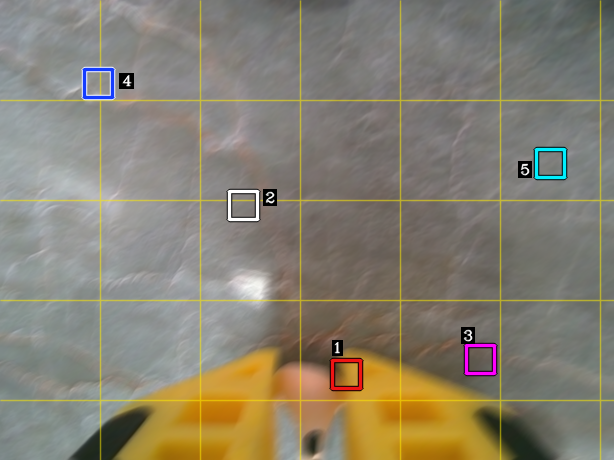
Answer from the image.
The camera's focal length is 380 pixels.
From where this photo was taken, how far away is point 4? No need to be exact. 89 mm
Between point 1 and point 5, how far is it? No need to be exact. 58 mm
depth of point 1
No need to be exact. 78 mm
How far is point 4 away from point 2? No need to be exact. 46 mm
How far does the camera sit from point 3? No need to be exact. 84 mm
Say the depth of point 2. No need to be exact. 89 mm
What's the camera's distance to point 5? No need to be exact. 71 mm
